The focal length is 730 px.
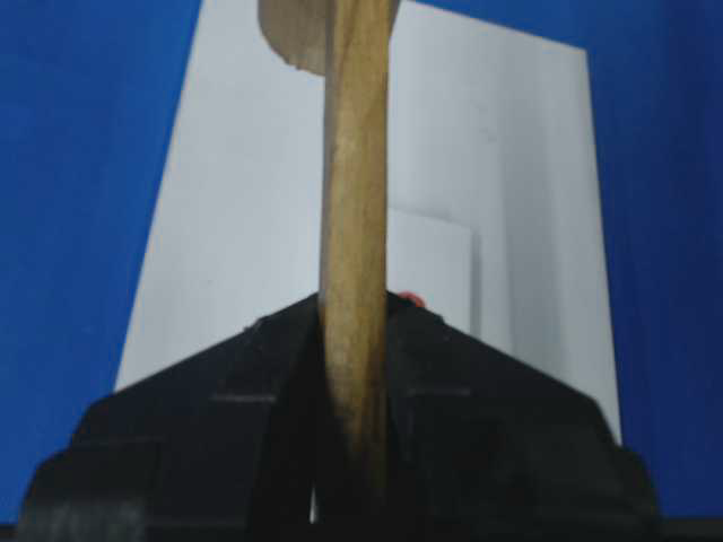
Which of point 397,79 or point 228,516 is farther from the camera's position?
point 397,79

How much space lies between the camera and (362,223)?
125mm

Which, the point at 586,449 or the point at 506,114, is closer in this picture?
the point at 586,449

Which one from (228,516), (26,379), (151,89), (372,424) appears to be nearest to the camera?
(228,516)

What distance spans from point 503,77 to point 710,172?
0.459 ft

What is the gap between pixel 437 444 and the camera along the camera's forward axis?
72mm

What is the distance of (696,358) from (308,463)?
32.2 cm

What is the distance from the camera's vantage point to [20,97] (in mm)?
329

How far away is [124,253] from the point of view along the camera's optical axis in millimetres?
313

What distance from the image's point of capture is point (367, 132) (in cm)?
12.8

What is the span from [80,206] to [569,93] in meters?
0.28

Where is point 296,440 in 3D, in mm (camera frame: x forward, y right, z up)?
(97, -8, -21)

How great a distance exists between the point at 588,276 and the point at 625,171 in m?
0.08

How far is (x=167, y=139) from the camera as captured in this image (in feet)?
1.12

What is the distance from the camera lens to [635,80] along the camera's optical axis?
0.45 metres

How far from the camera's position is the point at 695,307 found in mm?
394

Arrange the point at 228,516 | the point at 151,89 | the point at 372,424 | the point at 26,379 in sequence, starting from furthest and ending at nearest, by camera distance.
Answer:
the point at 151,89
the point at 26,379
the point at 372,424
the point at 228,516

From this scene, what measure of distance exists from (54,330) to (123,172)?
0.261ft

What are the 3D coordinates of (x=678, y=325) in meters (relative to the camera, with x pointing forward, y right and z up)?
(0.385, 0.169, -0.023)

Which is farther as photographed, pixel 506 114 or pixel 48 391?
pixel 506 114

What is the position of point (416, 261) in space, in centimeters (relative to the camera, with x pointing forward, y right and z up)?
(33.2, 2.7, 0.9)

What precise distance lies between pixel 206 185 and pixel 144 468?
278 mm

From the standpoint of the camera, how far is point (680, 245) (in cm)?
40.9
